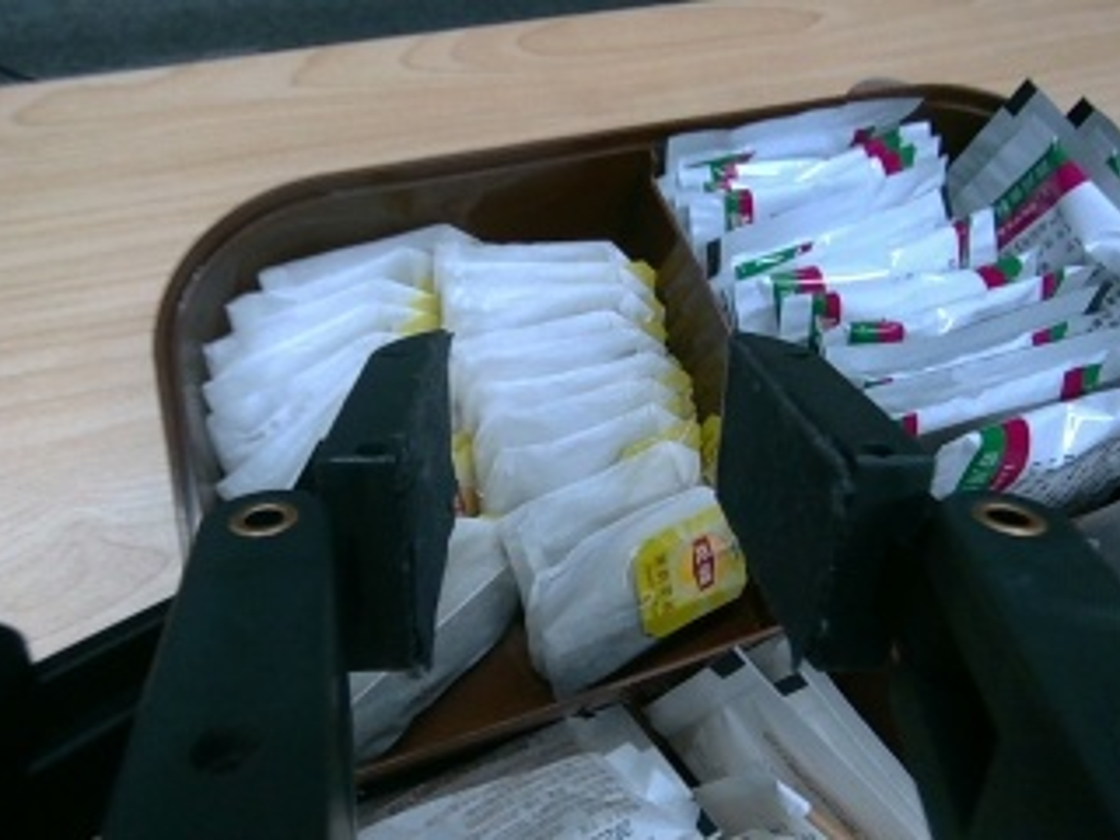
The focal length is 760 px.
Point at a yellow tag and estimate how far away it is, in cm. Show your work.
Pixel: (687, 561)
Edges: (664, 533), (704, 615)
Apparent size = √((704 - 664)² + (615 - 533)²) = 91 px
True size ≈ 2.3 cm
Distance from the camera = focal length · true size / apparent size = 760 · 2.3 / 91 = 19.2 cm
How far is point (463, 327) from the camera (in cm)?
19.2
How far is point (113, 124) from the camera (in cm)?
26.2
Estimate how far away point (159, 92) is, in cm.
27.1
